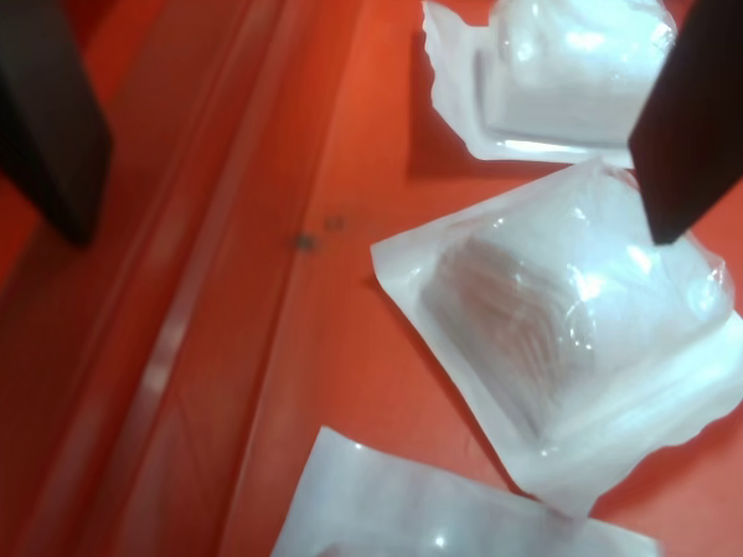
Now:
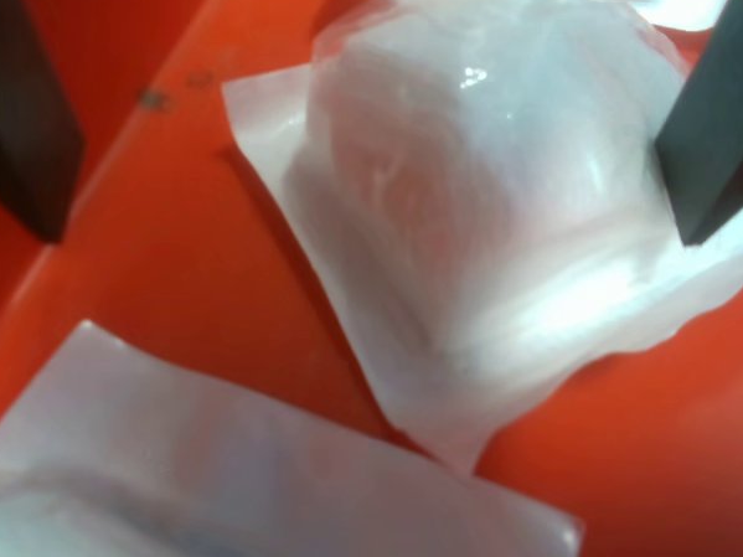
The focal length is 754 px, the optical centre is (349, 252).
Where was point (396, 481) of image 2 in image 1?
[536, 522]
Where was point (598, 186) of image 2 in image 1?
[646, 339]
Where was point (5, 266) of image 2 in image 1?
[253, 389]
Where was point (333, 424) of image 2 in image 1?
[490, 487]
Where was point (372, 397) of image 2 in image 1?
[506, 465]
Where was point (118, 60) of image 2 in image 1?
[289, 225]
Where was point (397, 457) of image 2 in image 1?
[534, 506]
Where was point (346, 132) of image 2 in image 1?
[473, 291]
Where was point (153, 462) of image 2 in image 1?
[388, 519]
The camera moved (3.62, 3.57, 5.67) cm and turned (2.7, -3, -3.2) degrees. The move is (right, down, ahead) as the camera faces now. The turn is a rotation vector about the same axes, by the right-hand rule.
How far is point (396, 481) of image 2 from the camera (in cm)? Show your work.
Match in image 1: (536, 522)
Lens distortion: small
With the camera's turn undone = (536, 522) rotated by (-2.7, 3, 3.2) degrees = (565, 579)
Disparity in x = 565 - 396 = 169 px
Pixels from centre = 565 - 349 = 216 px
Depth = (focal length × move right - pixels from centre × move ahead) / disparity = (754 × 3.62 - 216 × 5.67) / 169 = (2729.48 - 1224.72) / 169 = 1504.76 / 169 = 8.9 cm
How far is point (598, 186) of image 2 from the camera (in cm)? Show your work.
Match in image 1: (646, 339)
Lens distortion: small
With the camera's turn undone = (646, 339) rotated by (-2.7, 3, 3.2) degrees = (688, 396)
Disparity in y = 396 - 186 = 210 px
Pixels from centre = 396 - 252 = 144 px
Depth = (focal length × move down - pixels from centre × move ahead) / disparity = (754 × 3.57 - 144 × 5.67) / 210 = (2691.78 - 816.48) / 210 = 1875.3 / 210 = 8.9 cm
